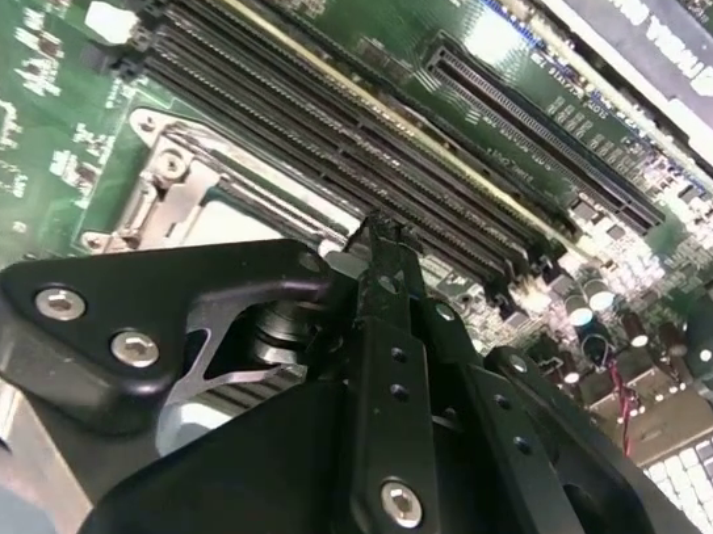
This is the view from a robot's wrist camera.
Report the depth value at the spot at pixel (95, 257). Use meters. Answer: 0.080 m from the camera.
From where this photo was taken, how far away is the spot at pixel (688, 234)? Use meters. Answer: It's 0.175 m away.
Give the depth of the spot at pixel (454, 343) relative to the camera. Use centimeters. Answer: It's roughly 11.3 cm from the lens.
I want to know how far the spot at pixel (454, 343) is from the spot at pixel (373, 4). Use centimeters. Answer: Close to 9.1 cm.
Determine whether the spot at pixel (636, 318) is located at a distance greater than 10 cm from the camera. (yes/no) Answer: yes
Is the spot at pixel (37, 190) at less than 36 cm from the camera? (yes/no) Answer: yes
